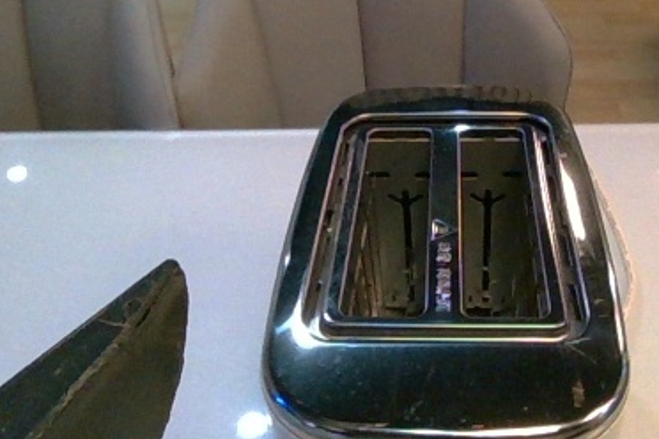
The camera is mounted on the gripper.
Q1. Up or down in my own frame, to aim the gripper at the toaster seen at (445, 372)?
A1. down

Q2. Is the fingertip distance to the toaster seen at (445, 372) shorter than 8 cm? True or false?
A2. false

